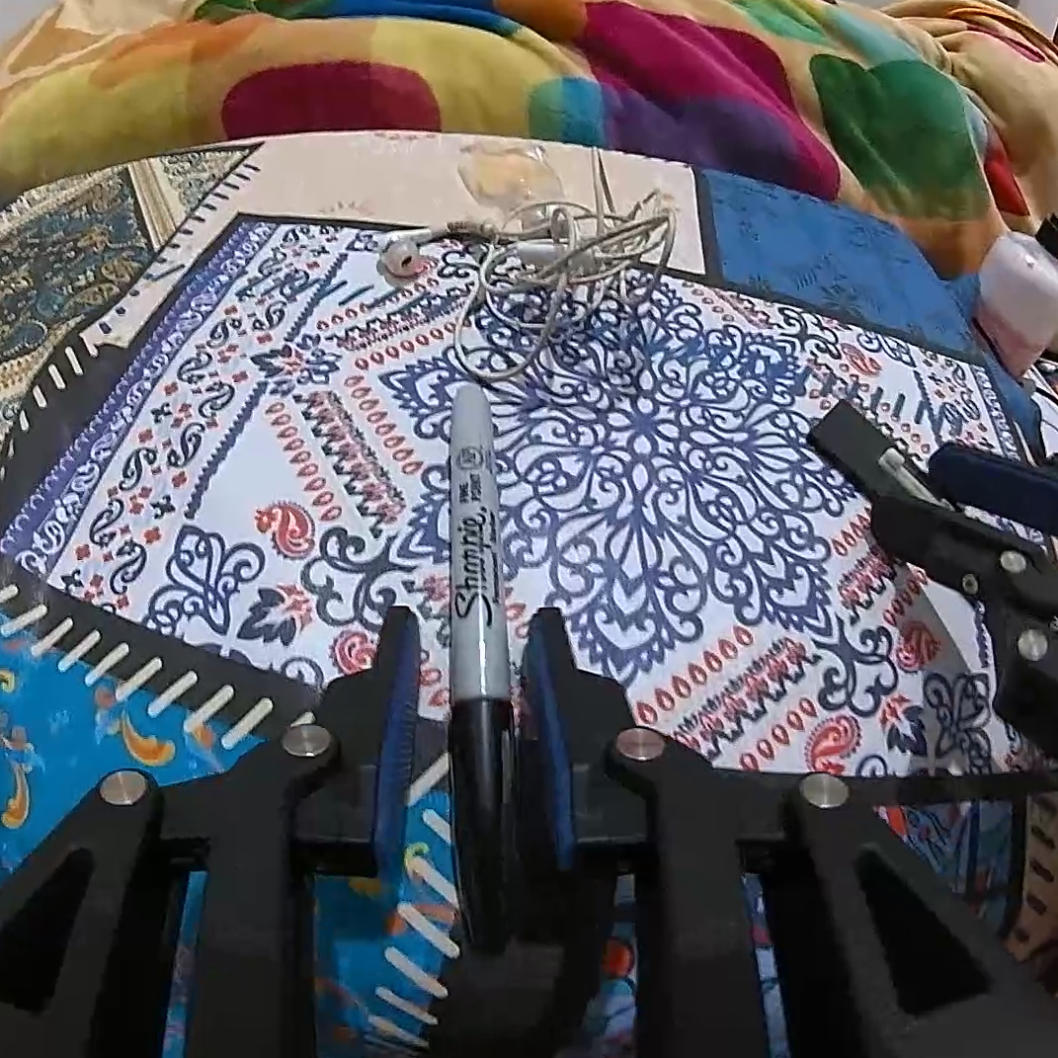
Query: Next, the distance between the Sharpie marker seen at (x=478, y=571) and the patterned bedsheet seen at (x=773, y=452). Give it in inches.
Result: 3.7 inches.
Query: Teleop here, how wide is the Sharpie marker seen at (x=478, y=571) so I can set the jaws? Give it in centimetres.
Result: 1.2 centimetres.
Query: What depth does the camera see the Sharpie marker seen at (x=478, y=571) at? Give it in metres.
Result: 0.127 metres.
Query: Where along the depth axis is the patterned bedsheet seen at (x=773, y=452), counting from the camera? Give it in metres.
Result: 0.158 metres.
